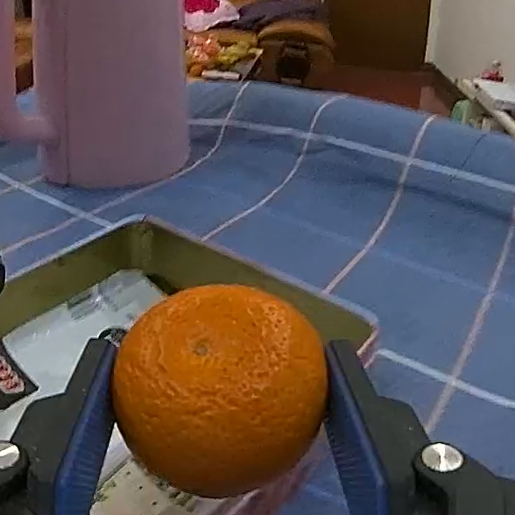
<question>What's the z-distance of the tall pink kettle at (109, 123) from the camera?
a: 66.0 cm
b: 26.3 cm
c: 41.7 cm
d: 104.6 cm</question>
<answer>c</answer>
<question>will need to grip the large orange at (221, 371), how wide is it
a: 9.3 cm
b: 4.2 cm</question>
<answer>b</answer>
<question>Could you tell me how far apart the tall pink kettle at (109, 123) and the large orange at (221, 371) really are?
a: 19.3 cm
b: 34.5 cm</question>
<answer>b</answer>
